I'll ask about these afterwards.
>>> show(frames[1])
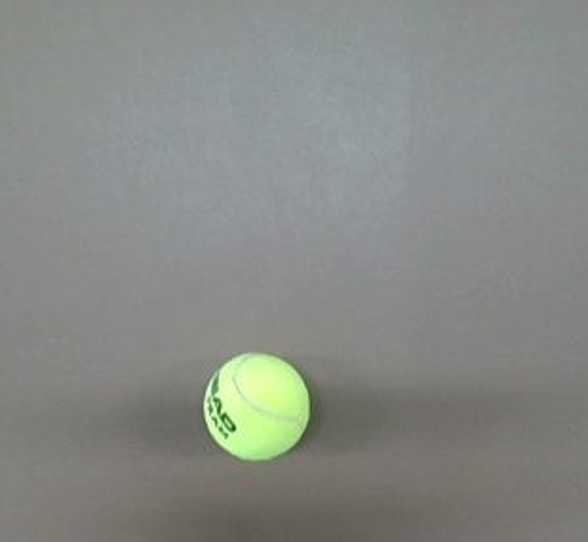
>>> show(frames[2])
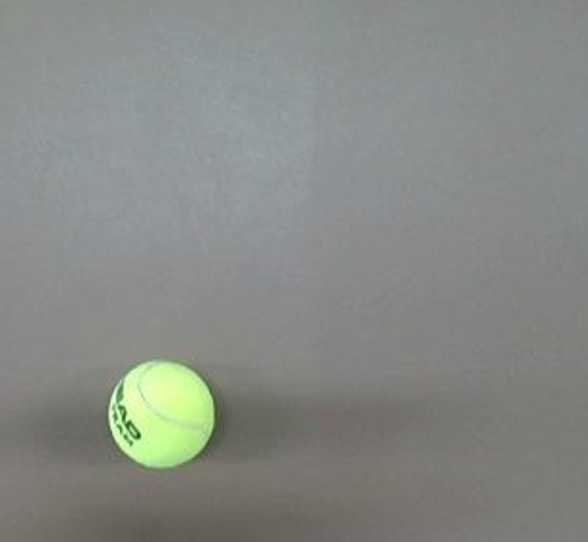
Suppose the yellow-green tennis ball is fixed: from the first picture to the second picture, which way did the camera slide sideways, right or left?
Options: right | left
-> right
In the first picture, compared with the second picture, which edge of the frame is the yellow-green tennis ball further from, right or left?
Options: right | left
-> left
